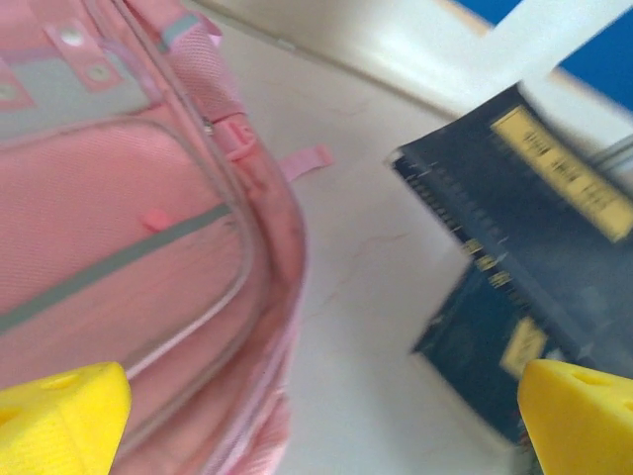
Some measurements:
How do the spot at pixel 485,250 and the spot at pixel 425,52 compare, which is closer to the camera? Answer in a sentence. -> Of the spot at pixel 485,250 and the spot at pixel 425,52, the camera is closer to the spot at pixel 485,250.
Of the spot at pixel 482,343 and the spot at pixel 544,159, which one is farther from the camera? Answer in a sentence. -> In terms of distance to the camera, between the spot at pixel 544,159 and the spot at pixel 482,343 the larger belongs to the spot at pixel 482,343.
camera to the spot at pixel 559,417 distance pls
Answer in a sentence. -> Along the camera's viewing axis, the spot at pixel 559,417 is 79 mm out.
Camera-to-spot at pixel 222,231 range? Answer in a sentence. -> The camera sees the spot at pixel 222,231 at a depth of 262 mm.
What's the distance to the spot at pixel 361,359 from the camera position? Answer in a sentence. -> Looking through the camera, the spot at pixel 361,359 is about 354 mm away.
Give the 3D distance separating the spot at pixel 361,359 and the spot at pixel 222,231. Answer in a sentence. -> Measured in 3D, the distance from the spot at pixel 361,359 to the spot at pixel 222,231 is 181 mm.
